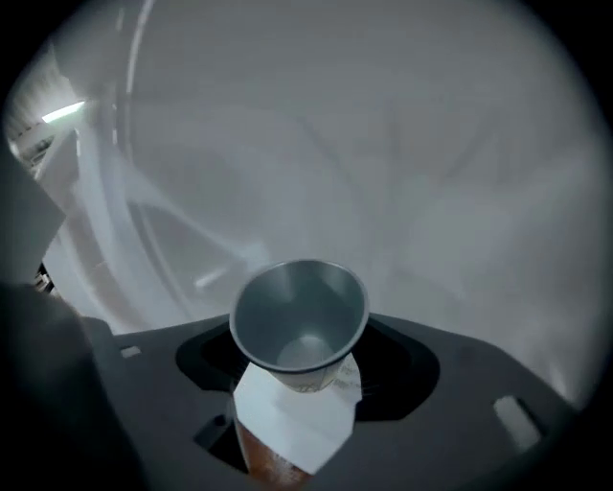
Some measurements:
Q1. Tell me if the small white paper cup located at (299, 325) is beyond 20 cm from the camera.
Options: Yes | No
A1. No

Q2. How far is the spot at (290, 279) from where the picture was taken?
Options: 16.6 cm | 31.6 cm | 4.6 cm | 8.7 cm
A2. 8.7 cm

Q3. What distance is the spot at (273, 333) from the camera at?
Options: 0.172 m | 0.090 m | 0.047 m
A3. 0.090 m

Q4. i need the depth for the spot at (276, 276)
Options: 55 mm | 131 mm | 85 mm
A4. 85 mm

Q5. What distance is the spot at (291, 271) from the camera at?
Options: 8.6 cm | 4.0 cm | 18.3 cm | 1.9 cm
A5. 8.6 cm

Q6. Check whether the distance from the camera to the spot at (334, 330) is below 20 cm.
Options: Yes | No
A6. Yes

